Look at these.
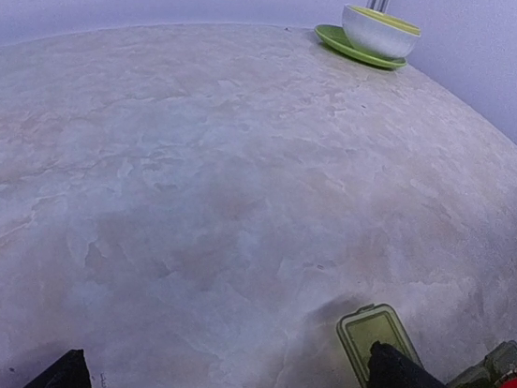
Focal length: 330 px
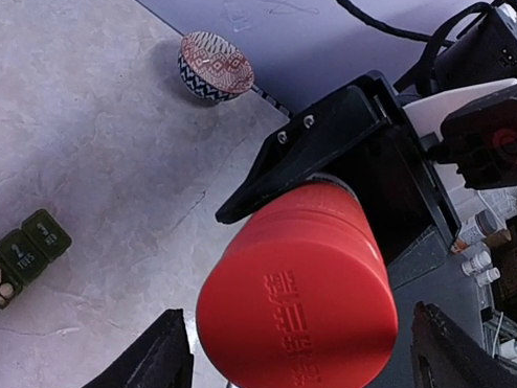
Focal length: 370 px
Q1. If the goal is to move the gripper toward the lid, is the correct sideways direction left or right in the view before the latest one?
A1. Right.

